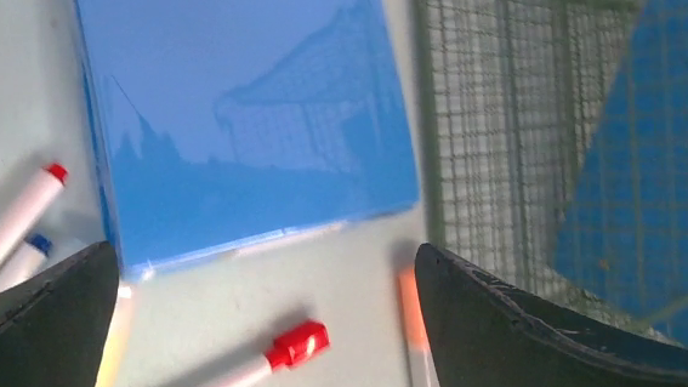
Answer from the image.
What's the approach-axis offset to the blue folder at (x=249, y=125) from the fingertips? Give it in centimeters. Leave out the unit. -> 7.8
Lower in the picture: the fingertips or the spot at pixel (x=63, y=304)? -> The spot at pixel (x=63, y=304)
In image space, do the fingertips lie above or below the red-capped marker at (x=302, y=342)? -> Above
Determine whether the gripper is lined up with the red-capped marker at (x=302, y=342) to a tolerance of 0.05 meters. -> No
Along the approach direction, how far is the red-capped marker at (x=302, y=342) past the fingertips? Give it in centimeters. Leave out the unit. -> 1.8
